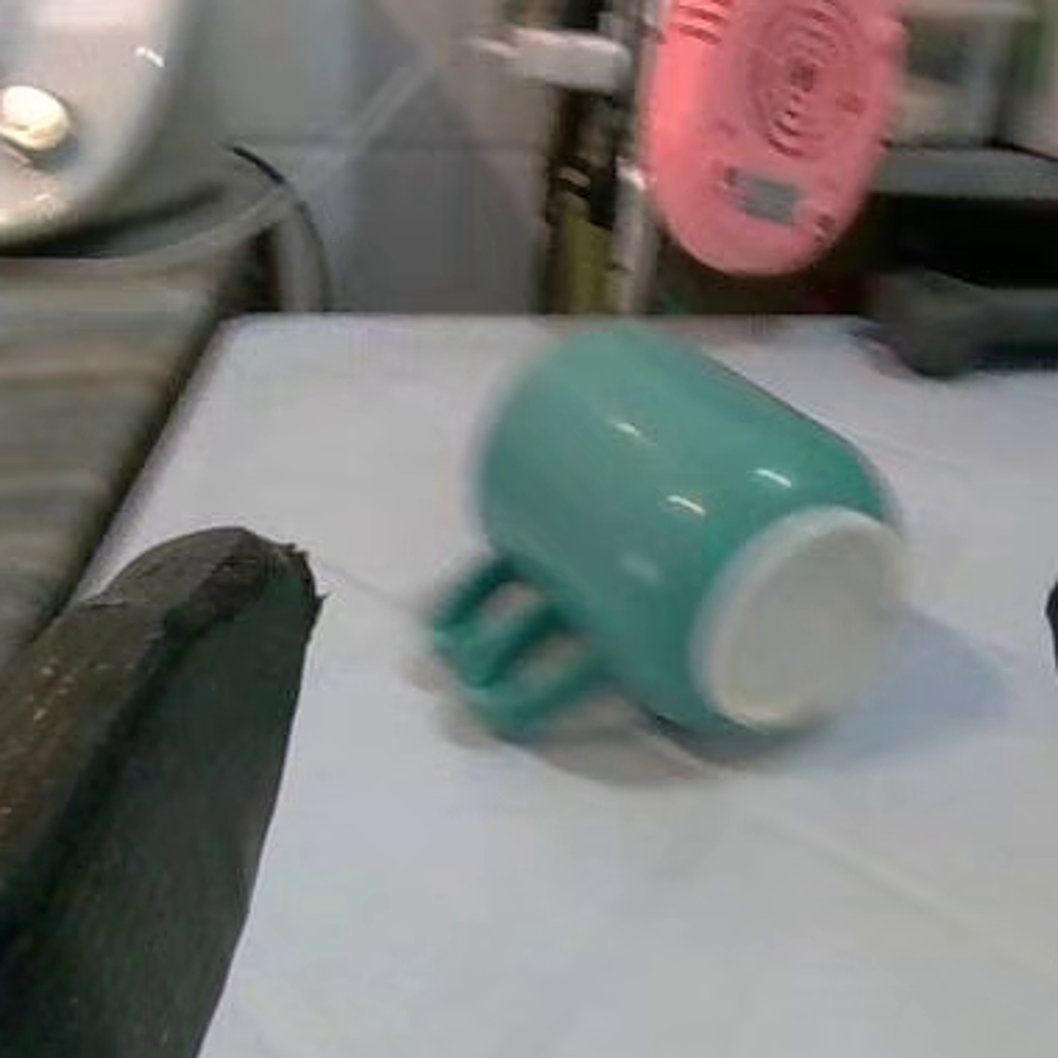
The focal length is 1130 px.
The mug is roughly 10.7 cm across.
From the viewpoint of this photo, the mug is 23.9 cm away.
